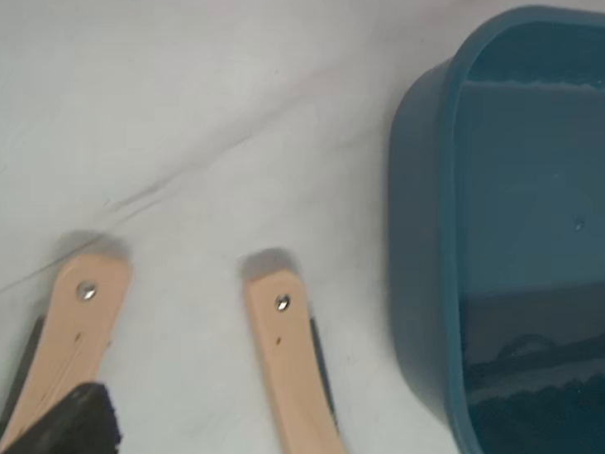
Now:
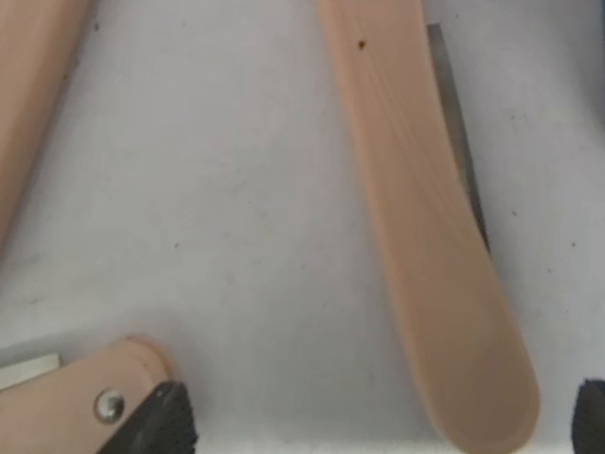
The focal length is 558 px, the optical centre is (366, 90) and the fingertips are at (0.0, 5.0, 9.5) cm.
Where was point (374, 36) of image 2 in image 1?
[285, 334]
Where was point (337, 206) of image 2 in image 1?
[257, 426]
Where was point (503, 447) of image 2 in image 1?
out of view
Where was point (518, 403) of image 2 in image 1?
out of view
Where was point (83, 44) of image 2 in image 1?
[102, 357]
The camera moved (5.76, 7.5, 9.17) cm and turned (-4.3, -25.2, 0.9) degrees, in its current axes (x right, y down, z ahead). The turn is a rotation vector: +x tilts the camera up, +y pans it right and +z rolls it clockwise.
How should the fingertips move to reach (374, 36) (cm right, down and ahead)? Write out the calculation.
Match in image 1: (285, 334)
Lens distortion: small, but non-square pixels can throw off triangulation
Depth ~ 10.4 cm
Right of the camera = (x - centre x) * depth / focal length = (374 - 366) * 10.4 / 558 = 0.1 cm
Down from the camera = (y - centre y) * depth / focal length = (36 - 90) * 10.4 / 558 = -1.0 cm
From the fingertips = (right, down, depth) - fingertips = (0.1, -1.0, 10.4) - (0.0, 5.0, 9.5) = (0.1, -6.0, 0.9) cm
Would closing now pinch that exact spot? no
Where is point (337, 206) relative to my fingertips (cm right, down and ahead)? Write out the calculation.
Match in image 1: (257, 426)
Lens distortion: small
Without the rotation = (257, 426) rotated by (4.3, 25.2, -0.9) degrees = (511, 375)
Disparity in x = 511 - 337 = 174 px
Pixels from centre = 511 - 366 = 145 px
Depth = (focal length * move right - pixels from centre * move ahead) / disparity = (558 * 5.76 - 145 * 9.17) / 174 = (3214.08 - 1329.65) / 174 = 1884.43 / 174 = 10.8 cm
Right of the camera ~ -0.6 cm
Down from the camera ~ 2.1 cm
From the fingertips = (right, down, depth) - fingertips = (-0.6, 2.1, 10.8) - (0.0, 5.0, 9.5) = (-0.6, -2.9, 1.3) cm
Would closing now pinch that exact spot? no
